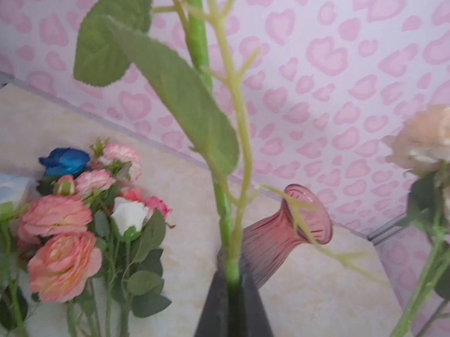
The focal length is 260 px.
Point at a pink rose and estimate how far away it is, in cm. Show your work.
Pixel: (67, 260)
Edge pixels: (44, 244), (84, 284)
Size in the image = √((84 - 44)² + (284 - 244)²) = 57 px
True size ≈ 6.5 cm
Depth = focal length · true size / size in the image = 260 · 6.5 / 57 = 29.6 cm
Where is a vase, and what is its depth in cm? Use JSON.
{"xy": [273, 239], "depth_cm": 42.7}
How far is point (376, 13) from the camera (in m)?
0.50
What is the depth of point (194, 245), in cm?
51.3
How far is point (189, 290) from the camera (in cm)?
45.3
